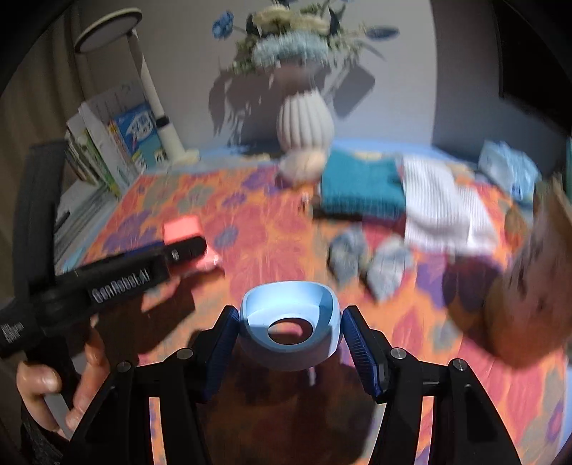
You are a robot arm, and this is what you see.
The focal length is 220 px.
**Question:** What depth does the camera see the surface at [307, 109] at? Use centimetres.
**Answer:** 26.3

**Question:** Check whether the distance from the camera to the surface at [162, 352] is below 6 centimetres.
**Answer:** no

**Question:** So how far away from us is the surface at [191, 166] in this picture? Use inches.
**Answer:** 16.4

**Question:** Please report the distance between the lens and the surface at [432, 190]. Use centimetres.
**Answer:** 17.3

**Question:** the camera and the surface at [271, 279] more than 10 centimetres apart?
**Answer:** yes

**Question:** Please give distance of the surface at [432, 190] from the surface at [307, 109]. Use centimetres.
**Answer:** 20.2

